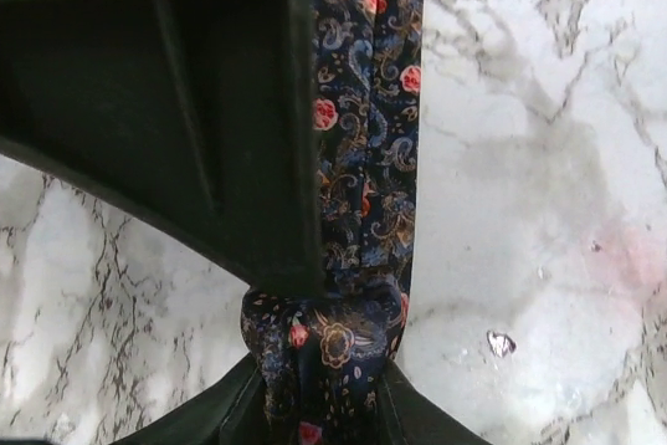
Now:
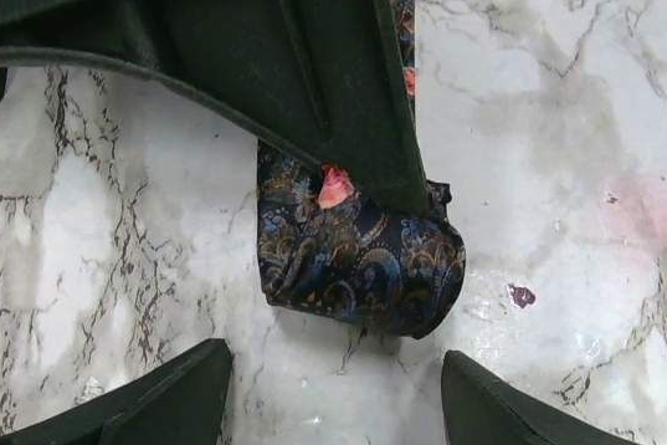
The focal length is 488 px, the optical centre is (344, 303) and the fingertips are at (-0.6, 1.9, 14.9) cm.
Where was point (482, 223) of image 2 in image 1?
[464, 267]
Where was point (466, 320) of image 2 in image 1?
[445, 367]
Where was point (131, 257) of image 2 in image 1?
[110, 292]
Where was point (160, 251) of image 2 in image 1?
[140, 287]
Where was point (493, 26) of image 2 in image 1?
[482, 71]
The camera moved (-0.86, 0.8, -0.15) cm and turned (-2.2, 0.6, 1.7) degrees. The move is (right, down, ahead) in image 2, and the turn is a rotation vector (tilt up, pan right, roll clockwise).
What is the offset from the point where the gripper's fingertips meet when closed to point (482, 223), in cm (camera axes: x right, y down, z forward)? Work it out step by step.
Same point in image 1: (464, 267)
Lens distortion: small
With the camera's turn undone = (464, 267) rotated by (2.2, -0.6, -1.7) degrees = (458, 245)
Shift in x = 458 − 482 = -24 px
Pixels from centre = 458 − 344 = 114 px
Depth = (focal length × move right − pixels from centre × move ahead) / shift = (488 × (-0.86) − 114 × (-0.15)) / (-24) = (-419.68 − (-17.1)) / (-24) = -402.58 / (-24) = 16.8 cm
Right of the camera = (x − centre x) × depth / focal length = (482 − 344) × 16.8 / 488 = 4.8 cm
Down from the camera = (y − centre y) × depth / focal length = (223 − 303) × 16.8 / 488 = -2.8 cm
Offset = (right, down, depth) − fingertips = (4.8, -2.8, 16.8) − (-0.6, 1.9, 14.9) = (5.4, -4.7, 1.9) cm
Between the fingers? no
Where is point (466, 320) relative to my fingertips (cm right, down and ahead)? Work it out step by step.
Same point in image 1: (445, 367)
Lens distortion: small
With the camera's turn undone = (445, 367) rotated by (2.2, -0.6, -1.7) degrees = (441, 345)
Shift in x = 441 − 466 = -25 px
Pixels from centre = 441 − 344 = 97 px
Depth = (focal length × move right − pixels from centre × move ahead) / shift = (488 × (-0.86) − 97 × (-0.15)) / (-25) = (-419.68 − (-14.55)) / (-25) = -405.13 / (-25) = 16.2 cm
Right of the camera = (x − centre x) × depth / focal length = (466 − 344) × 16.2 / 488 = 4.0 cm
Down from the camera = (y − centre y) × depth / focal length = (320 − 303) × 16.2 / 488 = 0.6 cm
Offset = (right, down, depth) − fingertips = (4.0, 0.6, 16.2) − (-0.6, 1.9, 14.9) = (4.6, -1.3, 1.3) cm
Between the fingers? no
